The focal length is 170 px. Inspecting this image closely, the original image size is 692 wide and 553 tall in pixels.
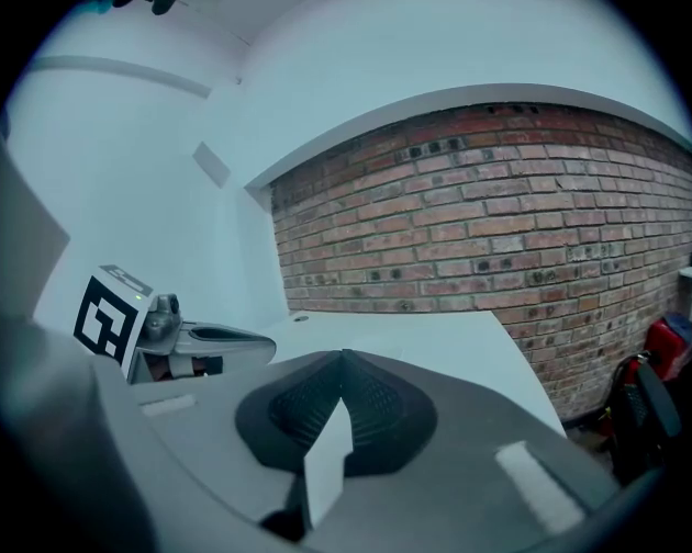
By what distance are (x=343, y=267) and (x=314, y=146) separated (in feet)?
1.594

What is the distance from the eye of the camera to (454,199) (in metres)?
0.447

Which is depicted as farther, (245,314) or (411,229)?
(245,314)

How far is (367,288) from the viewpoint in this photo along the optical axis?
63.7 cm

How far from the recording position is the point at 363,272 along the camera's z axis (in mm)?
635

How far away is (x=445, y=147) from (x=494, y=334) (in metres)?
0.584

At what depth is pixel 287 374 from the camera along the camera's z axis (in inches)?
2.84

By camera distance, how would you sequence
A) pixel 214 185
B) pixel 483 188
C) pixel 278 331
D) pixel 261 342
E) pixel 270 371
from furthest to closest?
pixel 214 185
pixel 278 331
pixel 483 188
pixel 261 342
pixel 270 371

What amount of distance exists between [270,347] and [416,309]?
518 millimetres

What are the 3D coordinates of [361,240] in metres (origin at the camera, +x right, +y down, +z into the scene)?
(0.060, -0.135, 0.616)

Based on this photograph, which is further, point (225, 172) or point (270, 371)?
point (225, 172)

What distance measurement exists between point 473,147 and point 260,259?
983mm

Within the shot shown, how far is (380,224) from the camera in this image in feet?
1.880

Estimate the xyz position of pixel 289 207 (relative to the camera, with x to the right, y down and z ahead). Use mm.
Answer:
(-278, -338, 756)

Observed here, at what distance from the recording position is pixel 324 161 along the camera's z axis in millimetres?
626

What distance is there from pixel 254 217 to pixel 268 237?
4.87 inches

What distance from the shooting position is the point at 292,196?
73.6 centimetres

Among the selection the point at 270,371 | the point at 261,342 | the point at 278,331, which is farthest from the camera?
the point at 278,331

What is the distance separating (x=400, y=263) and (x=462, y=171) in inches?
14.87

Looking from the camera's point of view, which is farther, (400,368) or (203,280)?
(203,280)

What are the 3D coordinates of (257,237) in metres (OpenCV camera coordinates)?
(-0.438, -0.193, 0.752)

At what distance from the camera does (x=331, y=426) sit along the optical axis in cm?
20.0

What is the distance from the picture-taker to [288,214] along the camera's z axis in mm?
765
